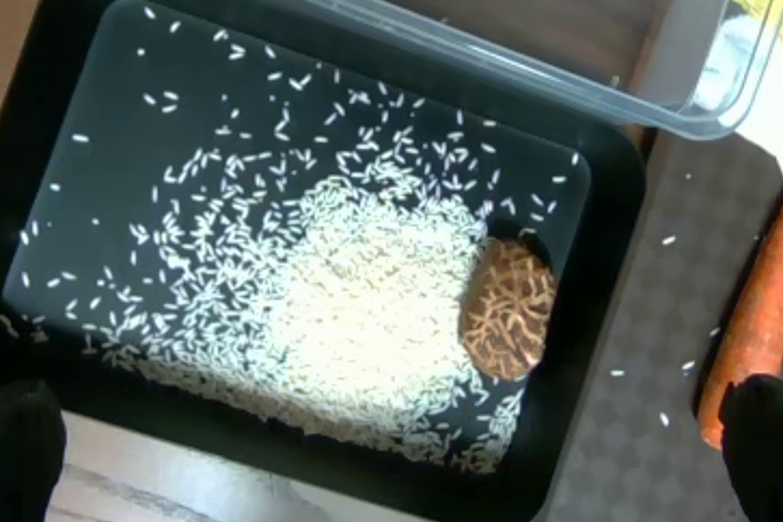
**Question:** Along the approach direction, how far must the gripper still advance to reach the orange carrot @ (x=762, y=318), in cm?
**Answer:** roughly 19.7 cm

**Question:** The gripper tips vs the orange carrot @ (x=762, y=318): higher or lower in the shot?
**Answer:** lower

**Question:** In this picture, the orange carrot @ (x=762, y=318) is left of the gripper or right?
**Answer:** right

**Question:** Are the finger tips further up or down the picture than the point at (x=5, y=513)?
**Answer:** up

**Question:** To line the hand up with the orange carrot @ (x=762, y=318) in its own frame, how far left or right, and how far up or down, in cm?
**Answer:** right: 17.5 cm; down: 13.9 cm

